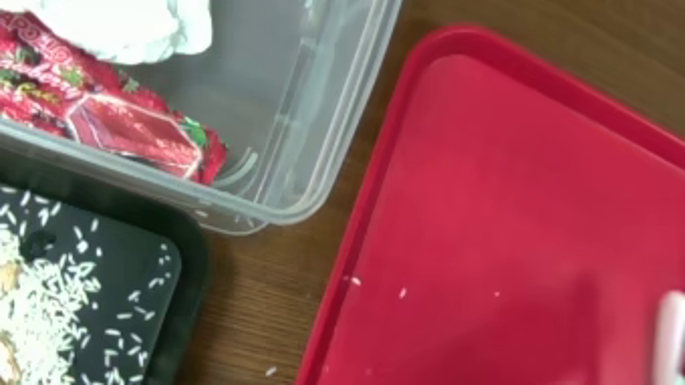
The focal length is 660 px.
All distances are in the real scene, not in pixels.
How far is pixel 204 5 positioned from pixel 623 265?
0.302 meters

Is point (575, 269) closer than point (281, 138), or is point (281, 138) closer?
point (281, 138)

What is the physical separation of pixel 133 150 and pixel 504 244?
0.215 m

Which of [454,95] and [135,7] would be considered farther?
[454,95]

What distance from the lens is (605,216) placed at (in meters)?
0.418

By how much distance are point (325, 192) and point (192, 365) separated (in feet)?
0.436

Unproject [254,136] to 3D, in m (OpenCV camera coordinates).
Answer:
(-0.045, -0.029, 0.358)

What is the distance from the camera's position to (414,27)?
399 millimetres

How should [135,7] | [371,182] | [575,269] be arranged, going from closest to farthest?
[135,7], [371,182], [575,269]

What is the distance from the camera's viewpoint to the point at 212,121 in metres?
0.353

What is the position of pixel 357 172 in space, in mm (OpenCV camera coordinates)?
(10, -11, 374)

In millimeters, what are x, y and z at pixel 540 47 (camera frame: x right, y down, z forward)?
(132, -96, 425)

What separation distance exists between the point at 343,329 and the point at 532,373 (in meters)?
0.125

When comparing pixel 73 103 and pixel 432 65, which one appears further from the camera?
pixel 432 65

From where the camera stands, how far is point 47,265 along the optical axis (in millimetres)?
322

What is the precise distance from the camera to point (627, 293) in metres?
0.416

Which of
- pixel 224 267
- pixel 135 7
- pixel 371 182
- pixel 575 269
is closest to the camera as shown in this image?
pixel 135 7

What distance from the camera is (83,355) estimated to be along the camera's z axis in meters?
0.320

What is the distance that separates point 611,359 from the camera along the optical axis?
0.405m

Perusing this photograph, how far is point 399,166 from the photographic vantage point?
0.380 metres

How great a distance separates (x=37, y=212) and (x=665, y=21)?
1.396 ft

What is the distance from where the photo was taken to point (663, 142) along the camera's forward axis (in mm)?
431
